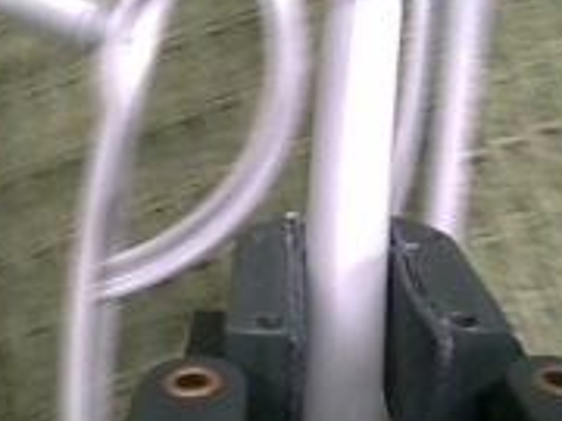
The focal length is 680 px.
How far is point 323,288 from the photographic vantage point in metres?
0.094

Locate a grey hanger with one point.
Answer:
[341, 222]

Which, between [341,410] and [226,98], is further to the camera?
[226,98]

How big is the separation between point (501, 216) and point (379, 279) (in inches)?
4.59

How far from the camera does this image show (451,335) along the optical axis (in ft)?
0.250

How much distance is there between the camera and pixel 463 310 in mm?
81

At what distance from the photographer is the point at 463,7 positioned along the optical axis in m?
0.222

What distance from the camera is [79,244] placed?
0.199 metres

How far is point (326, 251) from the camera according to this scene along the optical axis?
0.094 m

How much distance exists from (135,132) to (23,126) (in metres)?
0.036

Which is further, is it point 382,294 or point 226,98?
point 226,98

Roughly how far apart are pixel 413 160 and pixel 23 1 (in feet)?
0.386

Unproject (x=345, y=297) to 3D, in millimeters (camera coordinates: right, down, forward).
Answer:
(9, 12, 93)

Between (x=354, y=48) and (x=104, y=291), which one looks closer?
(x=354, y=48)

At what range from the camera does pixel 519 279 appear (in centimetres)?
19.3

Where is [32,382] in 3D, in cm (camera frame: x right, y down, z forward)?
(-7.0, 4.8, 18.7)

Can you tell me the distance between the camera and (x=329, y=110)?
9.6cm
